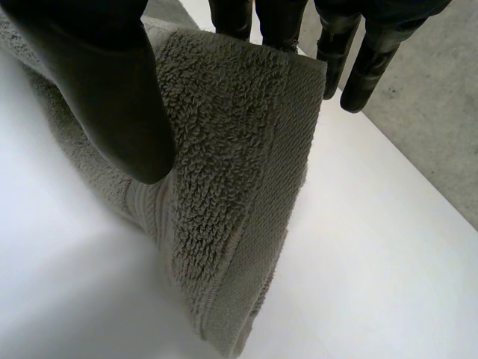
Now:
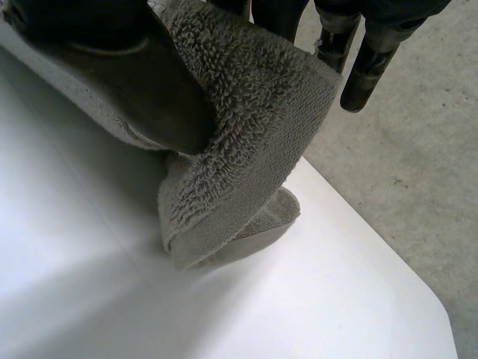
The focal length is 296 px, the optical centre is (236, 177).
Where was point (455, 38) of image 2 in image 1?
out of view
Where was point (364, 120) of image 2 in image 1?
[446, 85]
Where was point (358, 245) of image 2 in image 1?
[429, 216]
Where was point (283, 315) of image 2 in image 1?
[362, 284]
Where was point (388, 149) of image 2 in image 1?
[471, 116]
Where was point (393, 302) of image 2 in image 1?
[463, 273]
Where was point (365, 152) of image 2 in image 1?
[443, 120]
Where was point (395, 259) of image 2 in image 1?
[467, 229]
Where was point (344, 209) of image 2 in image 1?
[415, 178]
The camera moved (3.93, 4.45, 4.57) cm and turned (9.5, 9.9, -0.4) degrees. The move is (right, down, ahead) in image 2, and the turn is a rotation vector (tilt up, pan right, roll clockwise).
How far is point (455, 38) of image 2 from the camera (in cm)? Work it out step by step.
Same point in image 1: out of view, so can't triangulate
Depth ~ 52.7 cm
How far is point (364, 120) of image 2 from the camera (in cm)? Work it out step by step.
Same point in image 1: (446, 85)
Lens distortion: small
With the camera's turn undone = (446, 85) rotated by (-9.5, -9.9, 0.4) degrees = (372, 144)
Shift in y = 144 - 120 = 24 px
Pixels from centre = 144 - 177 = -33 px
Depth = (focal length * move down - pixels from centre * move ahead) / shift = (296 * 4.45 - (-33) * 4.57) / 24 = (1317.2 - (-150.81)) / 24 = 1468.01 / 24 = 61.2 cm
